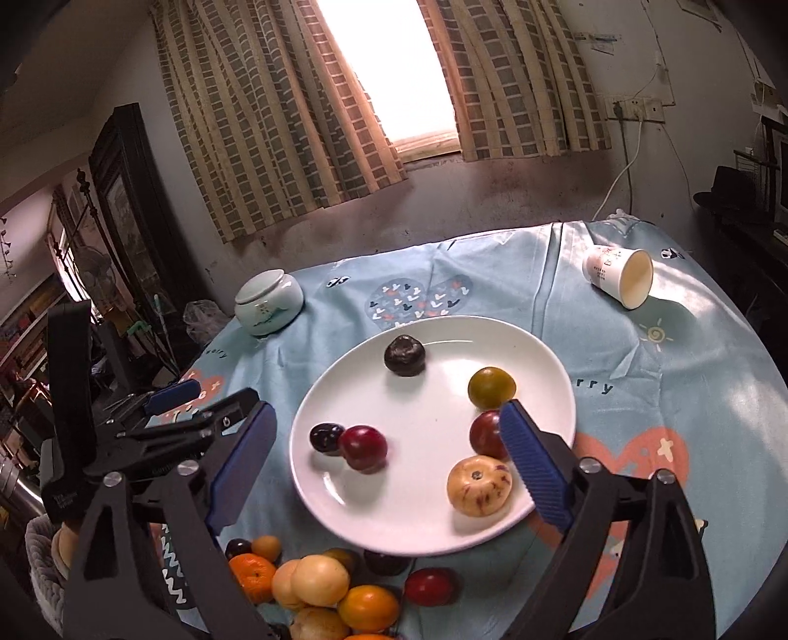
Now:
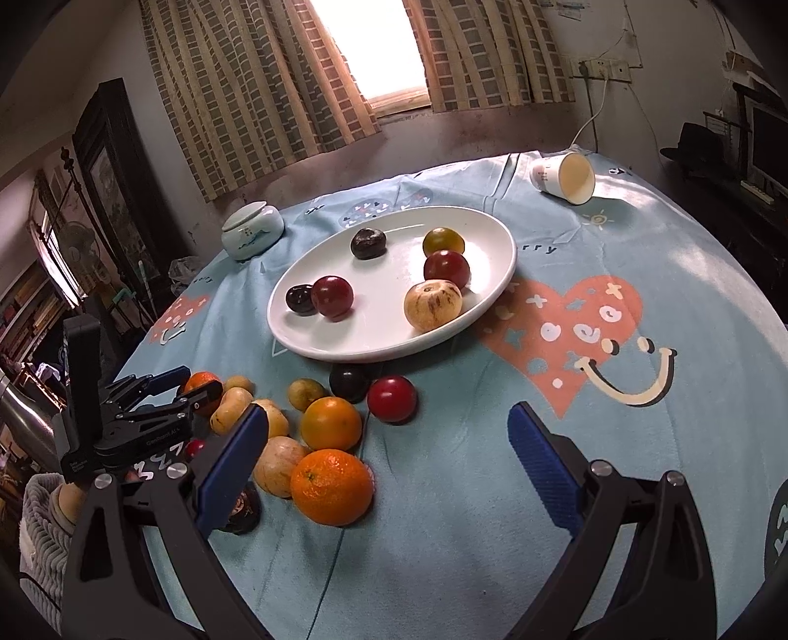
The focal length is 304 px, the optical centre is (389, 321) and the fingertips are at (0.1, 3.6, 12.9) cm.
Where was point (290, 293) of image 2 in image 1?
[314, 434]
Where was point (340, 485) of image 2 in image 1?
out of view
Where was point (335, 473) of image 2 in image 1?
out of view
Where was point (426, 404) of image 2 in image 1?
[463, 589]
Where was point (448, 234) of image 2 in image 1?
[498, 377]
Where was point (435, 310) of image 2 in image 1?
[483, 506]
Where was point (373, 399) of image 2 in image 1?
[410, 589]
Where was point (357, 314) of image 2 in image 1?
[391, 468]
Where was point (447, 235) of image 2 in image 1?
[497, 378]
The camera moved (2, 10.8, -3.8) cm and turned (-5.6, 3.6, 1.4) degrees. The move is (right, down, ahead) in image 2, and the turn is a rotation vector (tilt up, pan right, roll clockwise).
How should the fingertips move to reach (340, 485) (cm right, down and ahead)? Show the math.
Same point in image 1: out of view, so can't triangulate
Depth by eye ≈ 13.9 cm
Right of the camera ≈ -2.6 cm
Down from the camera ≈ 8.5 cm
From the fingertips = (right, down, depth) - fingertips = (-2.6, 8.5, 13.9) - (0.1, 3.6, 12.9) = (-2.7, 4.9, 1.0) cm
If I closed now, would that point be between the fingertips? no
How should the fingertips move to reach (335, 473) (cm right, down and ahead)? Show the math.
Same point in image 1: out of view, so can't triangulate
Depth by eye ≈ 14.3 cm
Right of the camera ≈ -2.8 cm
Down from the camera ≈ 7.9 cm
From the fingertips = (right, down, depth) - fingertips = (-2.8, 7.9, 14.3) - (0.1, 3.6, 12.9) = (-2.9, 4.3, 1.4) cm
If I closed now, would that point be between the fingertips? no
